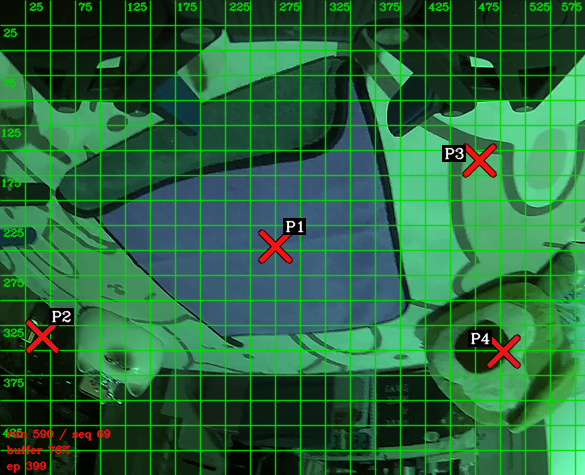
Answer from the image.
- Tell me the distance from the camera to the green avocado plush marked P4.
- 29.2 centimetres
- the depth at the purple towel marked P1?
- 31.0 centimetres
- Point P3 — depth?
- 21.9 centimetres
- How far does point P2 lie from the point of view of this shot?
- 209.2 centimetres
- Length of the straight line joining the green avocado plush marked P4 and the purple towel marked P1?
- 27.7 centimetres
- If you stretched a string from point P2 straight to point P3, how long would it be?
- 307.4 centimetres
